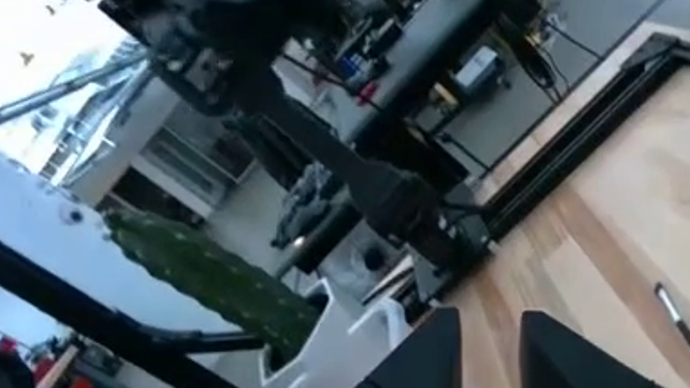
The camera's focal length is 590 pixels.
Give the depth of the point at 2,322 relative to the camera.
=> That's 493.2 cm.
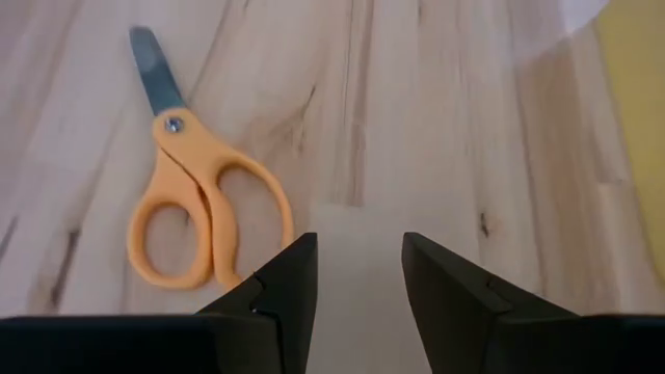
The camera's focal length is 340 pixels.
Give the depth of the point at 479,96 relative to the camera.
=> That's 17.0 cm.
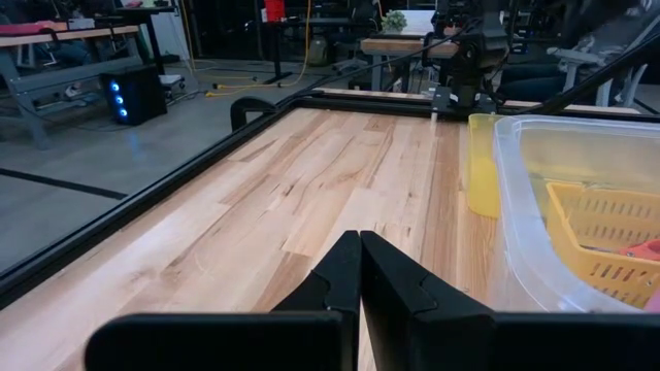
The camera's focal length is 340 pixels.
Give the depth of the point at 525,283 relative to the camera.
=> That's 10.6 cm.
